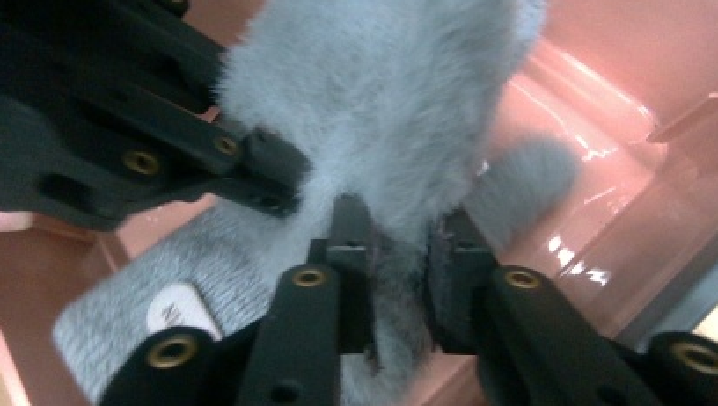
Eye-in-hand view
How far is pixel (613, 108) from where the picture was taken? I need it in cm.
roughly 17.2cm

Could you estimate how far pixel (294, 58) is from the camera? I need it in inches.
roughly 4.6in

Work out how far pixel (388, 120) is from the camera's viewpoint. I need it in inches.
roughly 3.7in

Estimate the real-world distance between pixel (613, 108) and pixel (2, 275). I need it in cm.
roughly 26.5cm

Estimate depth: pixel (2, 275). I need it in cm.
roughly 14.8cm

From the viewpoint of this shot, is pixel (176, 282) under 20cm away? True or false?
true

